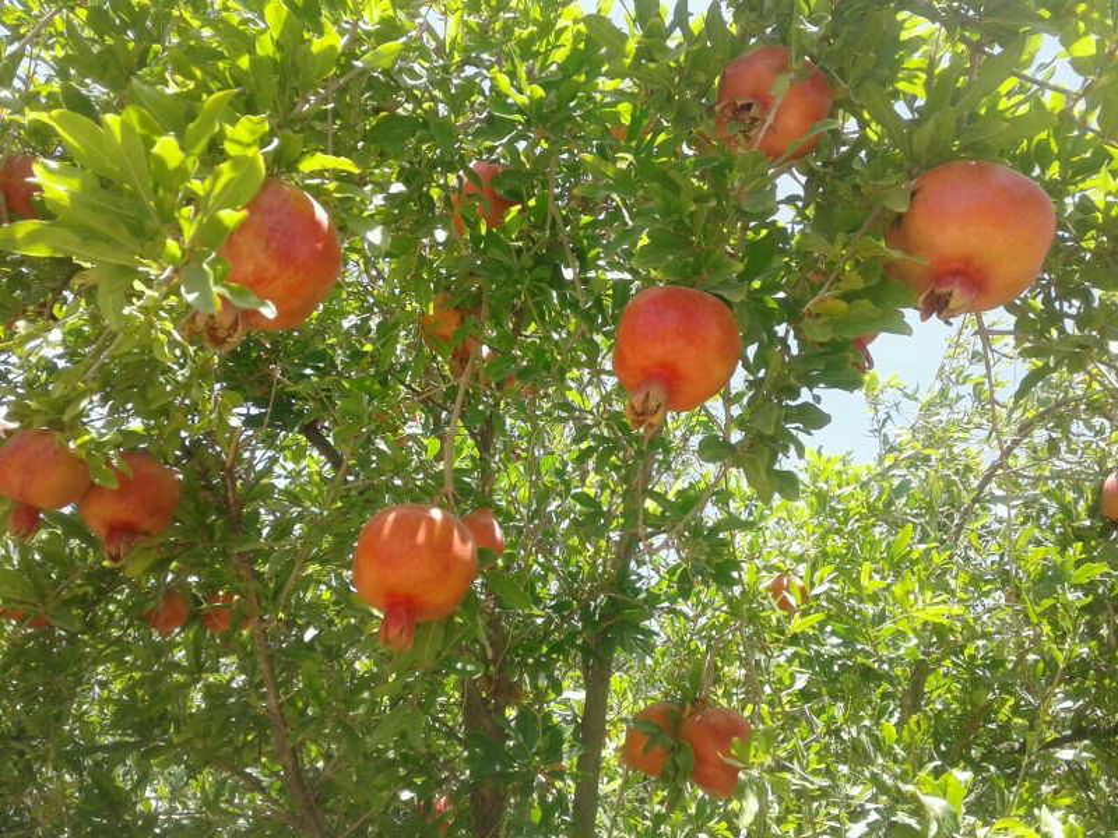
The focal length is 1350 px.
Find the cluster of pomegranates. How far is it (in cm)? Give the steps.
Location: (419, 564)
Endpoints: (373, 606), (487, 509)
Apparent size = √((487 − 373)² + (606 − 509)²) = 150 px
Physical size ≈ 8.7 cm
Distance = focal length × physical size ÷ apparent size = 1350 × 8.7 ÷ 150 = 78.3 cm
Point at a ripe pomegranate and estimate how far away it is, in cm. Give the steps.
Location: (971, 238)
Endpoints: (906, 284), (1040, 187)
Apparent size = √((1040 − 906)² + (284 − 187)²) = 165 px
Physical size ≈ 8.9 cm
Distance = focal length × physical size ÷ apparent size = 1350 × 8.9 ÷ 165 = 72.8 cm
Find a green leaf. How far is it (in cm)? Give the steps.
Location: (85, 141)
Endpoints: (51, 112), (119, 172)
Apparent size = √((119 − 51)² + (172 − 112)²) = 91 px
Physical size ≈ 4.2 cm
Distance = focal length × physical size ÷ apparent size = 1350 × 4.2 ÷ 91 = 62.3 cm
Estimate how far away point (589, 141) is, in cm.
92.6
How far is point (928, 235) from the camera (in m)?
0.731
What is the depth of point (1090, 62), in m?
0.792
